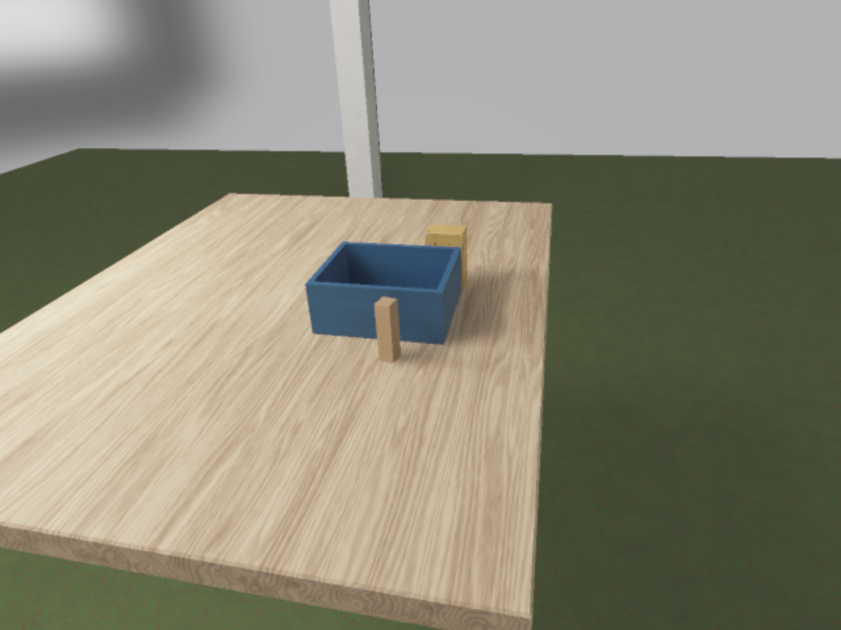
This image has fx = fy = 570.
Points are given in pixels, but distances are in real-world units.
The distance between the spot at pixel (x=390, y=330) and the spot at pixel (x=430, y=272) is 15.4 cm.
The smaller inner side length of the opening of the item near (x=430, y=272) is 10.4 cm.
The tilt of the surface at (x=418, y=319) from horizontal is 90 degrees.
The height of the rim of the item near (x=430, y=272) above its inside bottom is 5.4 cm.
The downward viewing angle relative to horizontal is 29 degrees.
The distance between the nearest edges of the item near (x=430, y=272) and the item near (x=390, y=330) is 2.3 cm.
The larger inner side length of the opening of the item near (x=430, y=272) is 13.2 cm.
